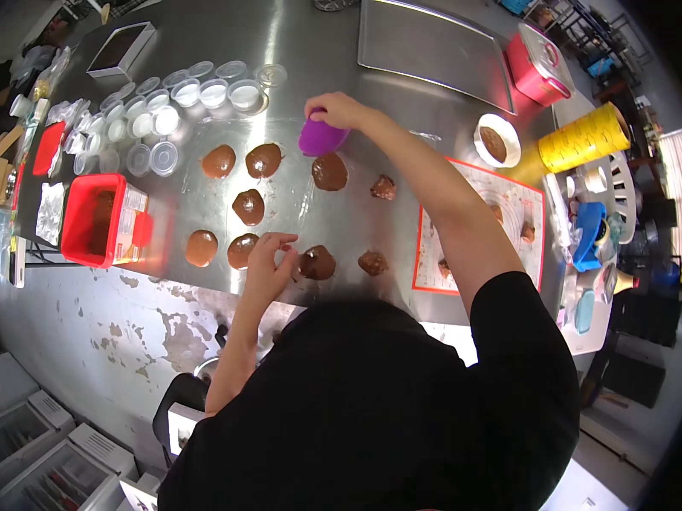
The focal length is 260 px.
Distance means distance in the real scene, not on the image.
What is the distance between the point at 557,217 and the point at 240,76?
93.6 centimetres

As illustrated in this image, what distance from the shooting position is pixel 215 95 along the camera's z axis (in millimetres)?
446

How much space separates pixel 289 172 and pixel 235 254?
196 mm

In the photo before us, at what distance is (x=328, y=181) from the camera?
508 mm

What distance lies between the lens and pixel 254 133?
501 millimetres

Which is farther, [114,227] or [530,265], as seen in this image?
[530,265]

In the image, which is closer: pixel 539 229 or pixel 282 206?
pixel 282 206

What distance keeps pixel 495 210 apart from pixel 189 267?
684 millimetres

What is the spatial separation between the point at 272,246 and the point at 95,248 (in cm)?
45.7

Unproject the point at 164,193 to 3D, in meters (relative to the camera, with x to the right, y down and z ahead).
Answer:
(-0.397, -0.145, 0.483)

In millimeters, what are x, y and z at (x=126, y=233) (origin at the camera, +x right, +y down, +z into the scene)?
(-434, -49, 401)

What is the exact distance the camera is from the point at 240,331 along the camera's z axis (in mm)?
340

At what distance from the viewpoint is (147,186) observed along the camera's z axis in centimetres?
48.8

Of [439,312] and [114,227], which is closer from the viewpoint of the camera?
[114,227]

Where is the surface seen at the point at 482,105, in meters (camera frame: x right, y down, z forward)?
(0.403, -0.412, 0.560)

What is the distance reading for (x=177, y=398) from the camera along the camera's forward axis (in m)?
0.645

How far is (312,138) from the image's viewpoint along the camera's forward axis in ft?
1.544

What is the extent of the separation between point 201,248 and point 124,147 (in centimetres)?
44.6

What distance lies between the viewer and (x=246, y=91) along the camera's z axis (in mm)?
456

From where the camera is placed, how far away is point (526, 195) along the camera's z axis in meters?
0.560

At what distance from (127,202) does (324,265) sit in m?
0.424
